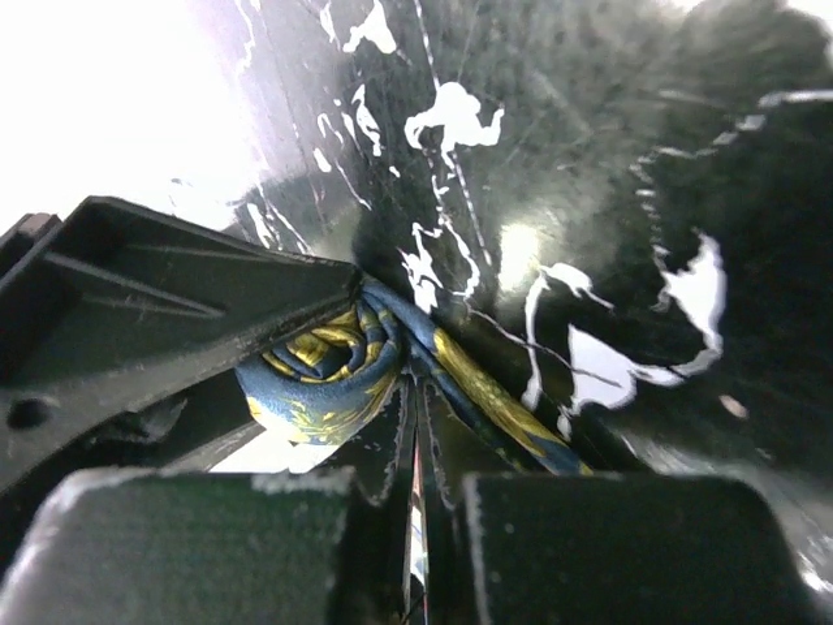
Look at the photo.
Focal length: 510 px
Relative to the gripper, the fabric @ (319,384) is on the left.
